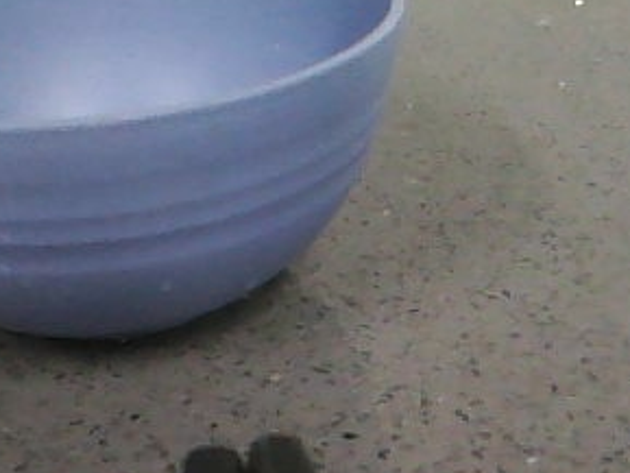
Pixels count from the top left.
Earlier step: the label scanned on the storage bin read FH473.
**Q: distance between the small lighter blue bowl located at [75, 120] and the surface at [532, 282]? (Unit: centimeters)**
14 centimetres.

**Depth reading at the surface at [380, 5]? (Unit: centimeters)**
26 centimetres.

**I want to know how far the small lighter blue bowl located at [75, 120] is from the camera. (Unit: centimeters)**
19 centimetres.

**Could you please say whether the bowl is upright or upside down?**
Upright

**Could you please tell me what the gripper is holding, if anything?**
Nothing visible

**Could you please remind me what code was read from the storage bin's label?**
FH473

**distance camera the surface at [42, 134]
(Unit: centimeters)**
19 centimetres.

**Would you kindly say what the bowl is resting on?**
A speckled, greyish-brown surface

